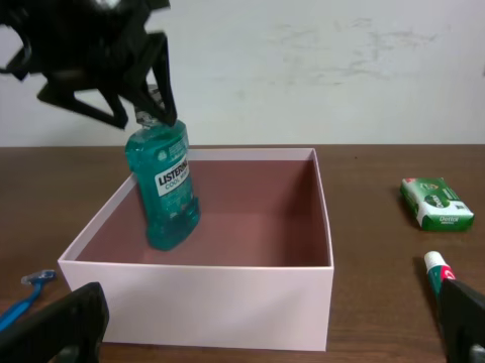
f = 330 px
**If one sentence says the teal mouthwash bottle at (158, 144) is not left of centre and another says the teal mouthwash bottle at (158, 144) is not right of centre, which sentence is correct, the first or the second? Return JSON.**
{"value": "the second"}

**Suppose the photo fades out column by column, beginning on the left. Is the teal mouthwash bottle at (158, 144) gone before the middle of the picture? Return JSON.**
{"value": "yes"}

